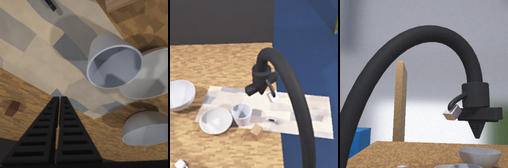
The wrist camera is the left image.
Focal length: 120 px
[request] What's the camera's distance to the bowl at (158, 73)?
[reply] 12 inches
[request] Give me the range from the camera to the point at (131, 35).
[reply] 10 inches
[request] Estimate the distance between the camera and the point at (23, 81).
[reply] 12 inches
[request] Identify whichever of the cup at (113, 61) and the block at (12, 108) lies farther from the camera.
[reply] the block
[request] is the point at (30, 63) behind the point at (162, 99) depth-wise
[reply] no
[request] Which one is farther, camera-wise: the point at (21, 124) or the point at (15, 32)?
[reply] the point at (21, 124)
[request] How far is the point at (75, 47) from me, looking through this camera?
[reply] 10 inches
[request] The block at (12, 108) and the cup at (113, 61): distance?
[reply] 13 inches
